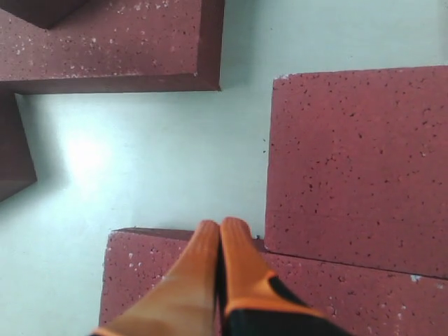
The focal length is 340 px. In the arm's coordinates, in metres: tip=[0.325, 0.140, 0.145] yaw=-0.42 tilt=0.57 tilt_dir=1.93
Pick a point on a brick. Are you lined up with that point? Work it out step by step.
Brick: at (358, 178)
Spot straight below the gripper: (288, 209)
Offset right in the picture: about 0.041 m
Offset up in the picture: about 0.021 m
Picture right, in the arm's axes = (cos(yaw), sin(yaw)) = (cos(-0.42), sin(-0.42)) = (0.913, -0.408)
Picture up, in the arm's axes = (-sin(yaw), cos(yaw)) = (0.408, 0.913)
Move = offset right * picture right + offset up * picture up = 0.041 * (0.913, -0.408) + 0.021 * (0.408, 0.913) = (0.046, 0.002) m
Goal = tip + move = (0.325, 0.140) + (0.046, 0.002) = (0.371, 0.142) m
Length of the move = sqrt(0.046^2 + 0.002^2) = 0.046 m
Lined up (within 0.02 m)? 0.046 >= 0.02, so no
